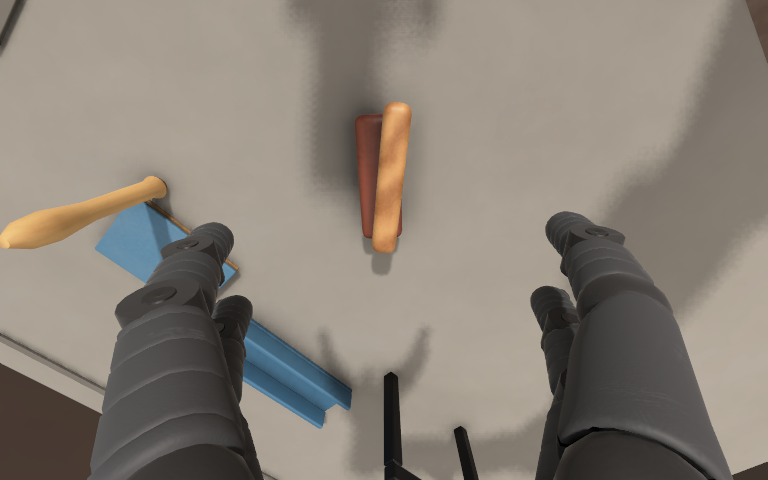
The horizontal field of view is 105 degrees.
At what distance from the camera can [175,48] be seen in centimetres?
29.0

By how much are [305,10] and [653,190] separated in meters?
0.424

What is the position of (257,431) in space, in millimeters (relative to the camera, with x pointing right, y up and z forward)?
(-225, -340, 531)

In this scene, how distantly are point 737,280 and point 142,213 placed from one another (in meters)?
0.762

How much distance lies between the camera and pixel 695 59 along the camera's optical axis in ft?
0.967

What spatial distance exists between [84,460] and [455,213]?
196.4cm

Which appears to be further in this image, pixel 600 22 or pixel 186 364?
pixel 600 22

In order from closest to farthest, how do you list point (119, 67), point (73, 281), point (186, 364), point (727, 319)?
point (186, 364) → point (119, 67) → point (73, 281) → point (727, 319)

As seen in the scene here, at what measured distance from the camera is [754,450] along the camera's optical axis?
0.556m

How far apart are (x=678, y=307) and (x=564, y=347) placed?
0.475 metres

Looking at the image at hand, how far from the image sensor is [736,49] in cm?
29.1

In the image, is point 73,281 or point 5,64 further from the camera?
point 73,281

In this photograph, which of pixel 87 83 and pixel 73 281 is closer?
pixel 87 83

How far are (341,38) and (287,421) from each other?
0.574 metres

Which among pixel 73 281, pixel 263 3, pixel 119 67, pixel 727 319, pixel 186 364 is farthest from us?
pixel 727 319

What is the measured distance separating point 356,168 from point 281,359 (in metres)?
0.282

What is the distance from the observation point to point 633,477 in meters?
0.035

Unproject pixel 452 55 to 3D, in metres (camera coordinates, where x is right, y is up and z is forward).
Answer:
(0.067, 0.181, 0.293)

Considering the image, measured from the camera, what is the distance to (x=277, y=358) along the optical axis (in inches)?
16.24

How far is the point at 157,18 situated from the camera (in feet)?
0.920

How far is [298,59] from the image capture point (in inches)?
11.59

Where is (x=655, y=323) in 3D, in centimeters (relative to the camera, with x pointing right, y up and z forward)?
(5.3, -1.6, 5.8)

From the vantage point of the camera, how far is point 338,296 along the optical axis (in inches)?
16.19
